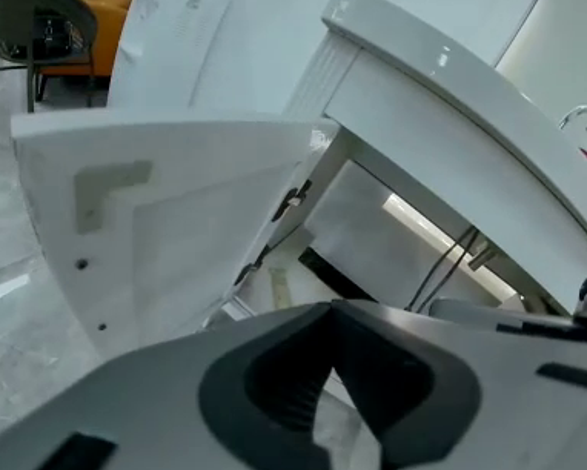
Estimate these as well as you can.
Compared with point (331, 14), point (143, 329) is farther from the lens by 0.083 meters.
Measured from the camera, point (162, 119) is 0.090 meters away.
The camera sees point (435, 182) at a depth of 0.232 meters.
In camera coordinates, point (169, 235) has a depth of 0.167 meters.
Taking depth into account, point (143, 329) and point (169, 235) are 0.167 meters apart.
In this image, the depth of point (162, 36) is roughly 0.615 meters.
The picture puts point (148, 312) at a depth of 0.235 meters.
